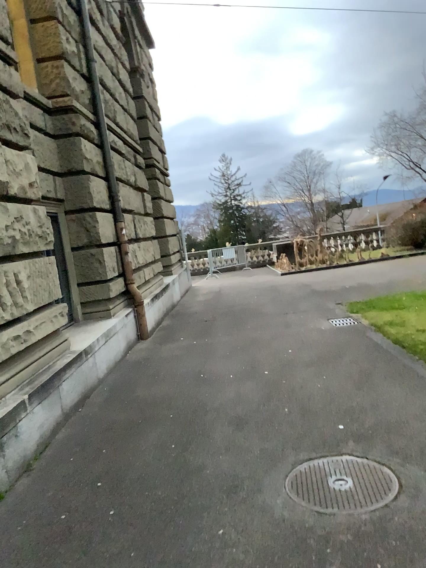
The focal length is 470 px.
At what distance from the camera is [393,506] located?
2.50 metres

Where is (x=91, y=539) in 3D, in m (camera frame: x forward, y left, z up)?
(2.48, 0.64, -1.37)

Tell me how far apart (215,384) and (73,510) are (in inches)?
91.3

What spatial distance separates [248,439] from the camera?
351cm

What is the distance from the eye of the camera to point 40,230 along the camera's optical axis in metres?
4.56

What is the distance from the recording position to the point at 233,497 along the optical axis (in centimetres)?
275

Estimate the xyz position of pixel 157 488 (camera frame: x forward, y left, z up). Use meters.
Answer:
(2.94, 0.34, -1.31)

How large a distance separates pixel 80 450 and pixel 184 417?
91cm

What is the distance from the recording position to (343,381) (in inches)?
177

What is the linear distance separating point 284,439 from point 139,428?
122cm

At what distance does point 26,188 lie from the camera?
4.38m

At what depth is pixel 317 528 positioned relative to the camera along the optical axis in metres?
2.38

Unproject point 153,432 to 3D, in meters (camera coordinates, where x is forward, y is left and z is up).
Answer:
(3.80, 0.47, -1.25)

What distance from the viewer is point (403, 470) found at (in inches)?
111

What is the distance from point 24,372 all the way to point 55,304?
1020mm

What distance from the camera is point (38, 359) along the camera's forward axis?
4.15m
